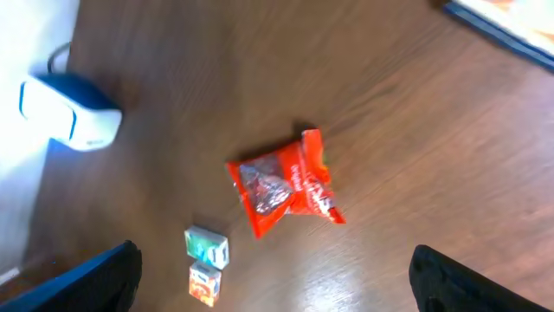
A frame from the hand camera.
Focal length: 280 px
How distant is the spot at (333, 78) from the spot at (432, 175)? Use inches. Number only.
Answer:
5.9
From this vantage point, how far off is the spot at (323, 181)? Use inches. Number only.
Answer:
13.1
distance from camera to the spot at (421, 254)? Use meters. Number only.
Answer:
0.089
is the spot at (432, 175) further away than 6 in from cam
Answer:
Yes.
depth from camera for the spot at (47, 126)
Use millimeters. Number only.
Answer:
449
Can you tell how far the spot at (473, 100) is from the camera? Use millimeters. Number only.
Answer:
264
